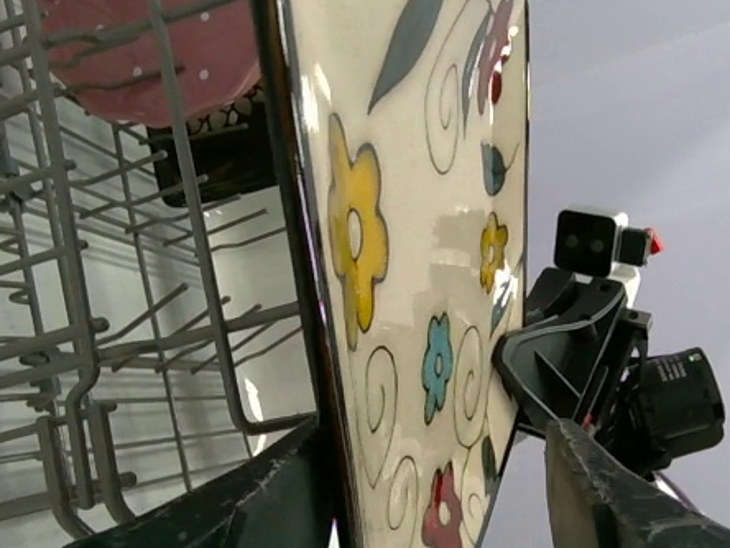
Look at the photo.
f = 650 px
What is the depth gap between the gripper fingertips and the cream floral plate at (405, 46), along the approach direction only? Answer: 66 millimetres
